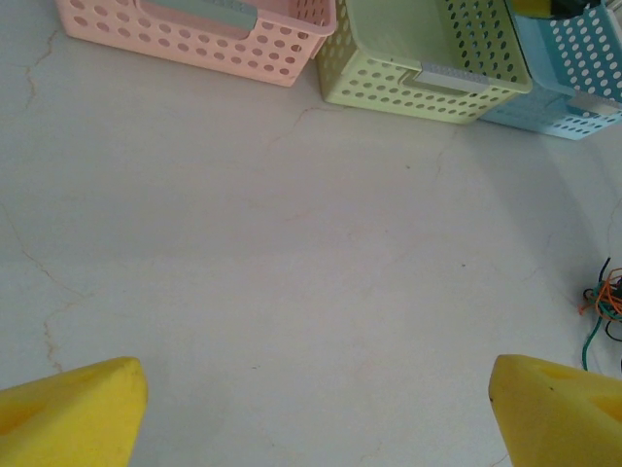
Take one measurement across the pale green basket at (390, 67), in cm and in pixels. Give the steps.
True span ≈ 21.5 cm
Edge pixels: (318, 61), (524, 61)
Apparent span = 524 - 318 = 206 px
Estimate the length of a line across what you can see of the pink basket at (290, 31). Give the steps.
True span ≈ 17.9 cm
Edge pixels: (99, 43), (322, 43)
Apparent span = 322 - 99 = 223 px
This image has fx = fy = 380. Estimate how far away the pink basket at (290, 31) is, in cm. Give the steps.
Depth = focal length * true span / apparent span = 380 * 17.9 / 223 = 30.5 cm
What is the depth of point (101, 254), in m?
0.262
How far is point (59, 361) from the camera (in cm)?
23.4
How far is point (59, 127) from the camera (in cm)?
27.8
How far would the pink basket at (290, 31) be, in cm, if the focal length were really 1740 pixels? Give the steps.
Depth = focal length * true span / apparent span = 1740 * 17.9 / 223 = 139.7 cm
